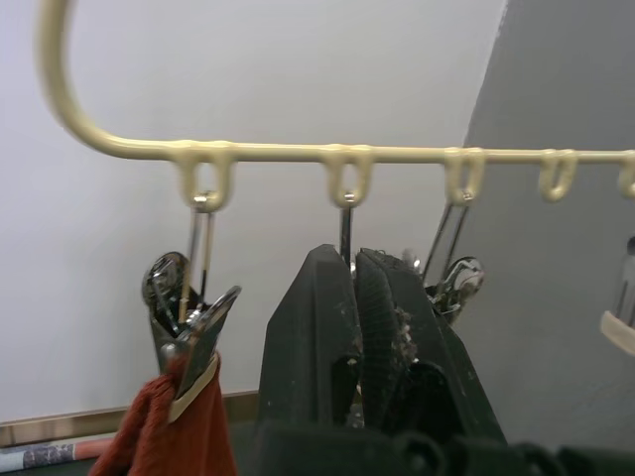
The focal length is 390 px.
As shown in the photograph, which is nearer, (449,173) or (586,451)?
(586,451)

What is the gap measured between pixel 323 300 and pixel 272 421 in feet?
0.075

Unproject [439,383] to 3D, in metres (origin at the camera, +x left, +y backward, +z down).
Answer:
(-0.019, -0.062, 0.024)

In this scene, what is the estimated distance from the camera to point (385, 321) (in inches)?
2.78

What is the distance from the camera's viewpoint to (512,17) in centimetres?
73.8

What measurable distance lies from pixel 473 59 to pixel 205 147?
80.0cm

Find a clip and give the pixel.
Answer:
(347, 243)

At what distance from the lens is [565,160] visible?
0.181m

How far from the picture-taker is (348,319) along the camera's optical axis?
69 millimetres

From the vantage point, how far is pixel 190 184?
0.143 meters

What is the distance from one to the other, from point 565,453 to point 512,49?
2.870 ft

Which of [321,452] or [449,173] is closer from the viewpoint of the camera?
[321,452]

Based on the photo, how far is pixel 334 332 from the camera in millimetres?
66

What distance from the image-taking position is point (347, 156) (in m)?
0.138

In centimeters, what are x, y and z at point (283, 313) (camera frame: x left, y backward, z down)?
(0.7, -7.5, 1.5)

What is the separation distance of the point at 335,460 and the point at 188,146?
4.50 inches

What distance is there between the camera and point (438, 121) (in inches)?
31.65
